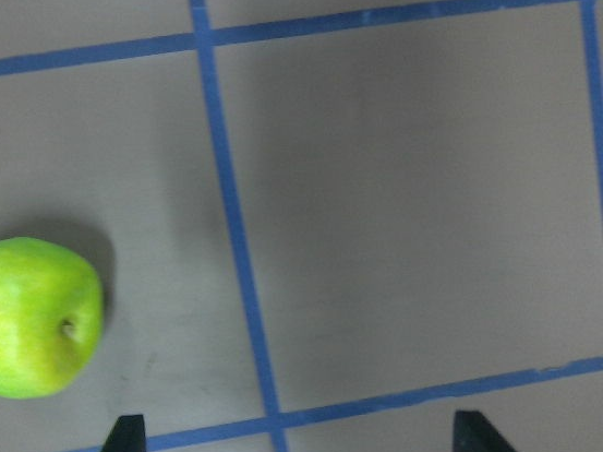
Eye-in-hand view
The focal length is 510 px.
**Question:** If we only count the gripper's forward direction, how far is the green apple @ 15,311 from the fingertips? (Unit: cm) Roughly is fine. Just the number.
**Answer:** 7

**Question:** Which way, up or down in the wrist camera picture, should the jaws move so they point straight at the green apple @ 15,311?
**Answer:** up

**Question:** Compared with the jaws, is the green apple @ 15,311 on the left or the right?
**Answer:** left

